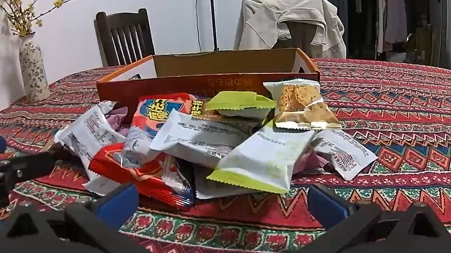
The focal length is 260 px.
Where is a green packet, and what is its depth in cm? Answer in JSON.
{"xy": [247, 104], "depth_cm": 21.2}
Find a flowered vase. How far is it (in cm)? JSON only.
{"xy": [37, 90], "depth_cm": 57.4}
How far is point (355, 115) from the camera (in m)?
0.35
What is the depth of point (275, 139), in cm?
20.1
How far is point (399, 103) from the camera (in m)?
0.39
